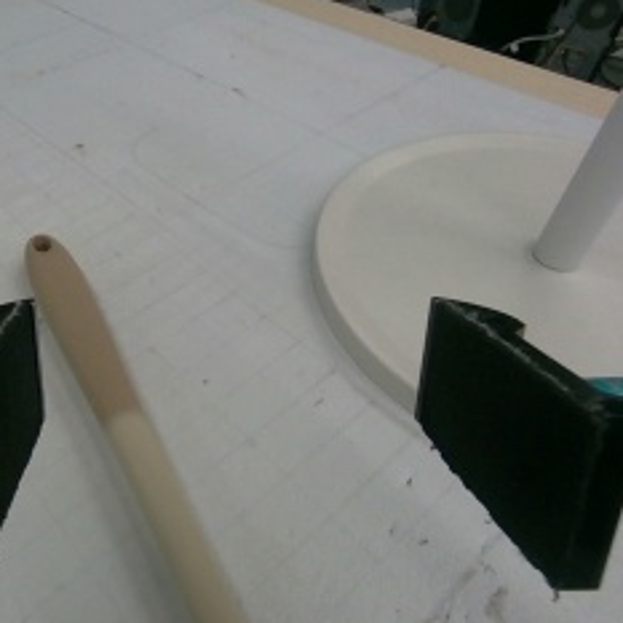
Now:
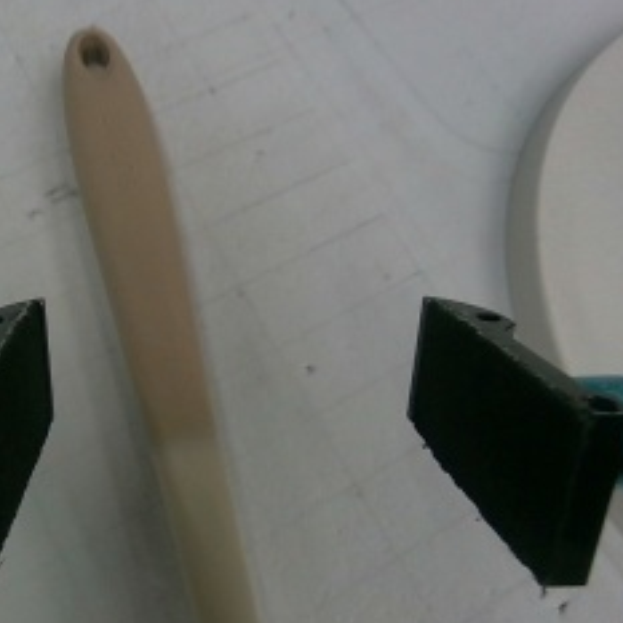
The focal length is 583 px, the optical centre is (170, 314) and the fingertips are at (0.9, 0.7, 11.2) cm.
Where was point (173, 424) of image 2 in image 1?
[115, 404]
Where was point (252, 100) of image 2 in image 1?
[143, 253]
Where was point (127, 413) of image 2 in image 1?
[89, 429]
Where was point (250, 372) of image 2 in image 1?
[166, 391]
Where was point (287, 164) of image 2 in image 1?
[170, 279]
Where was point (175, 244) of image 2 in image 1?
[105, 329]
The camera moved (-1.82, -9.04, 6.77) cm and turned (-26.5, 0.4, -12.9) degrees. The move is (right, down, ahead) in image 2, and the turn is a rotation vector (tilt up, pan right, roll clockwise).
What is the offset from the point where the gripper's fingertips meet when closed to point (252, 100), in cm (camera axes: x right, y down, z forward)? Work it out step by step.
Same point in image 1: (143, 253)
Lens distortion: small
With the camera's turn undone = (143, 253) rotated by (26.5, -0.4, 12.9) degrees = (185, -61)
Parallax in y = -61 - 100 = -161 px
Pixels from centre = -61 - 314 = -375 px
Depth = (focal length * move down - pixels from centre * move ahead) / parallax = (583 * (-9.04) - (-375) * 6.77) / (-161) = (-5270.32 - (-2538.75)) / (-161) = -2731.57 / (-161) = 17.0 cm
Right of the camera = (x - centre x) * depth / focal length = (252 - 170) * 17.0 / 583 = 2.4 cm
Down from the camera = (y - centre y) * depth / focal length = (100 - 314) * 17.0 / 583 = -6.2 cm
From the fingertips = (right, down, depth) - fingertips = (2.4, -6.2, 17.0) - (0.9, 0.7, 11.2) = (1.5, -6.9, 5.8) cm
Between the fingers? no
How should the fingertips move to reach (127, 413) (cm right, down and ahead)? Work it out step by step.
Same point in image 1: (89, 429)
Lens distortion: small
With the camera's turn undone = (89, 429) rotated by (26.5, -0.4, 12.9) degrees = (90, 134)
Parallax in y = 134 - 413 = -279 px
Pixels from centre = 134 - 314 = -180 px
Depth = (focal length * move down - pixels from centre * move ahead) / parallax = (583 * (-9.04) - (-180) * 6.77) / (-279) = (-5270.32 - (-1218.6)) / (-279) = -4051.72 / (-279) = 14.5 cm
Right of the camera = (x - centre x) * depth / focal length = (127 - 170) * 14.5 / 583 = -1.1 cm
Down from the camera = (y - centre y) * depth / focal length = (413 - 314) * 14.5 / 583 = 2.5 cm
From the fingertips = (right, down, depth) - fingertips = (-1.1, 2.5, 14.5) - (0.9, 0.7, 11.2) = (-2.0, 1.8, 3.3) cm
Between the fingers? no
